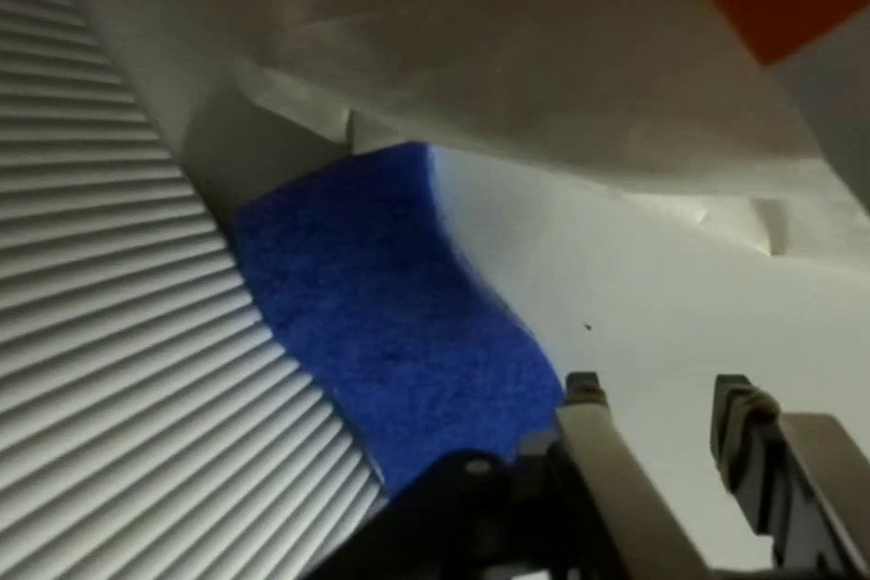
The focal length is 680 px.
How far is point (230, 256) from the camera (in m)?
0.211
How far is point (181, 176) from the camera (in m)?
0.210
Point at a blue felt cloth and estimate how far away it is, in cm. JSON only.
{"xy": [409, 344], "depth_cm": 21.1}
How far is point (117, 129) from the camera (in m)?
0.197
